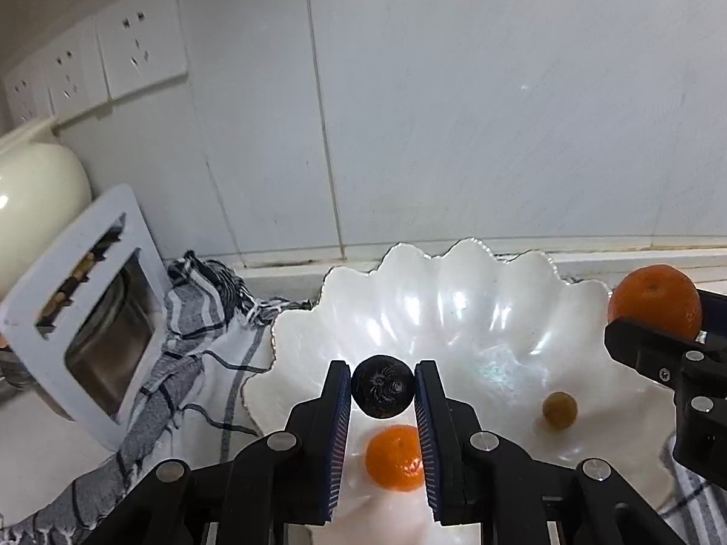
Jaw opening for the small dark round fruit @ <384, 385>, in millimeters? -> 21mm.
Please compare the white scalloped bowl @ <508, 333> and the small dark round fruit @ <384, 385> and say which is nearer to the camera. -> The small dark round fruit.
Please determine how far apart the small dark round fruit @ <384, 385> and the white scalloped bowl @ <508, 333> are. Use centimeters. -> 22.0cm.
